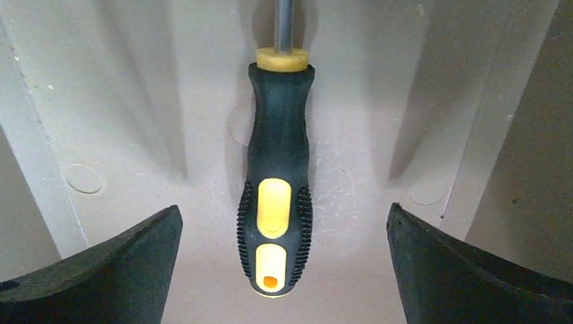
The point at (351, 193) appears at a camera distance of 16.2 centimetres.
For the point at (441, 128) versus the point at (560, 272), the deeper object is the point at (441, 128).
From where the picture was taken, the screwdriver located at (277, 181) is about 12.9 centimetres away.
Measured from the camera, the point at (535, 61) is 12.5 centimetres away.
